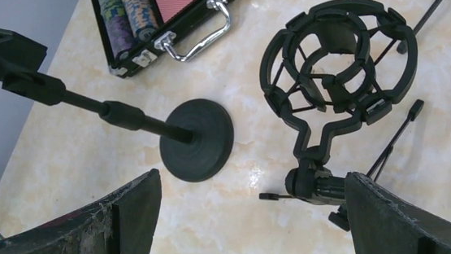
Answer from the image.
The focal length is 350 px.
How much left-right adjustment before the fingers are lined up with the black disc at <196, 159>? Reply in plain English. Just about 78 millimeters left.
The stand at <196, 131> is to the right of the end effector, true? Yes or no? No.
